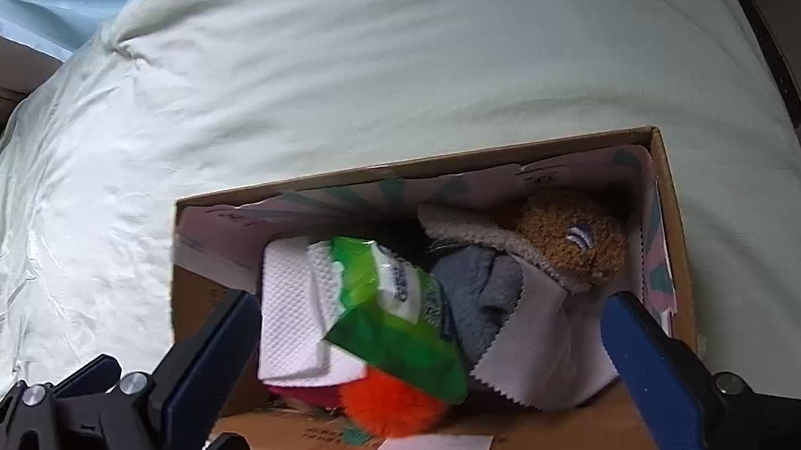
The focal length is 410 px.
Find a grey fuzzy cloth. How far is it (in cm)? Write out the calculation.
Location: (480, 282)
Edges: (452, 313), (522, 285)
Size in the image = sqrt((522 - 452)^2 + (313 - 285)^2) = 75 px
Physical size: about 3.6 cm
Distance from the camera = focal length * physical size / size in the image = 410 * 3.6 / 75 = 19.7 cm
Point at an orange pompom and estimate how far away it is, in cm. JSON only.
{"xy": [379, 402], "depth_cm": 20.1}
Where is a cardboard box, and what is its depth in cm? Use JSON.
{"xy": [599, 445], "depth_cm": 15.6}
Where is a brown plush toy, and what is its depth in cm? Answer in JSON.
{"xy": [577, 234], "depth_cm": 19.6}
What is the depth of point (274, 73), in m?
0.368
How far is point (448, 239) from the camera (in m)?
0.222
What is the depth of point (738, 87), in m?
0.225
